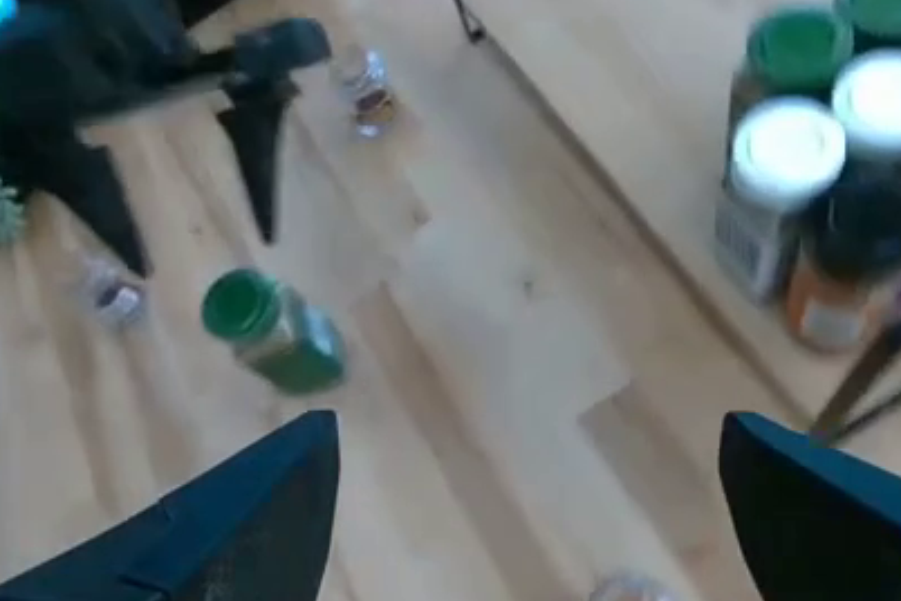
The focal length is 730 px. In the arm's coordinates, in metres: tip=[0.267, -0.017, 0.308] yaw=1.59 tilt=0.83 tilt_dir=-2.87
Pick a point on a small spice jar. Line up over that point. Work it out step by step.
Small spice jar: at (866, 225)
Spot straight below the gripper: (636, 587)
Offset right in the picture ≈ 0.107 m
Offset up in the picture ≈ 0.125 m
Picture right, in the arm's axes = (cos(yaw), sin(yaw)) = (cos(1.59), sin(1.59)) = (-0.019, 1.000)
Picture up, in the arm's axes = (-sin(yaw), cos(yaw)) = (-1.000, -0.019)
Move = offset right · picture right + offset up · picture up = 0.107 · (-0.019, 1.000) + 0.125 · (-1.000, -0.019) = (-0.127, 0.105) m
Target = tip + move = (0.267, -0.017) + (-0.127, 0.105) = (0.140, 0.088) m
Distance to move = √((-0.127)² + 0.105²) = 0.165 m
Lined up already (within 0.02 m)? 0.165 ≥ 0.02, so no
